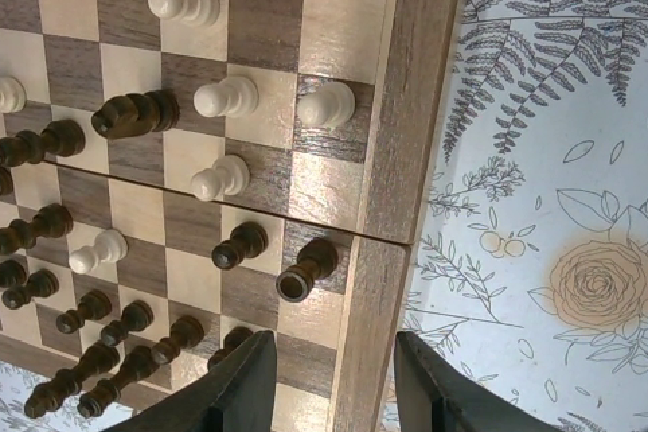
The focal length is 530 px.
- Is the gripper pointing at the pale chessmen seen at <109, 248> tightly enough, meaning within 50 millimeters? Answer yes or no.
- No.
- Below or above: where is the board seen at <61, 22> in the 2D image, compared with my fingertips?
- Above.
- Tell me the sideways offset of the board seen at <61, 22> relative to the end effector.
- Left 117 millimeters.
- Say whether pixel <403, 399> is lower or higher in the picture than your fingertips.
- Lower.
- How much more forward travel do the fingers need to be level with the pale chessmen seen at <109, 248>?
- Approximately 94 millimeters.
